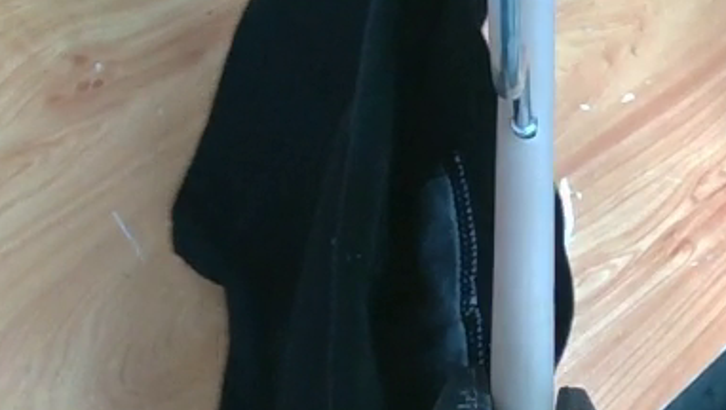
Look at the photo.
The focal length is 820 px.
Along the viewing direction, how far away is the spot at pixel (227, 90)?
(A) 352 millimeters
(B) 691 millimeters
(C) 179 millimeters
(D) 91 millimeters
(A) 352 millimeters

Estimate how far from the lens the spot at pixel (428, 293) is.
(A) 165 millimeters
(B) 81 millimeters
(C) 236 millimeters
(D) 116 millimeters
(A) 165 millimeters

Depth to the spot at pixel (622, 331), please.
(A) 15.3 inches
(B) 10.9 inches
(A) 15.3 inches

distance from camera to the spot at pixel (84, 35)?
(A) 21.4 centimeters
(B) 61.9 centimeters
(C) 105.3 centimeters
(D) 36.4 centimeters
(D) 36.4 centimeters

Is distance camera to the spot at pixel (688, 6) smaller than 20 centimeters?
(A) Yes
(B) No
(B) No

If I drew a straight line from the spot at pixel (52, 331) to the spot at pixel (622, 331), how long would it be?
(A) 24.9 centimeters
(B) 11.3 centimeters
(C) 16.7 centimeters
(A) 24.9 centimeters

